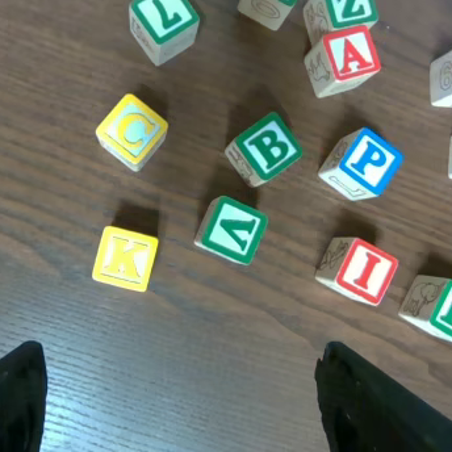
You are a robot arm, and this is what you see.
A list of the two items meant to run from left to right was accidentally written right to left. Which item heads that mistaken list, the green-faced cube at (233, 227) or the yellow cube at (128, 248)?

the green-faced cube

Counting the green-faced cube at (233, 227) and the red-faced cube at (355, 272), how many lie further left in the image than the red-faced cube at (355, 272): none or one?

one

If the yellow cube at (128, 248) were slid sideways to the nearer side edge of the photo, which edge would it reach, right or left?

left

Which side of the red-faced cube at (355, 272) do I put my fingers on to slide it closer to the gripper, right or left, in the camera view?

right

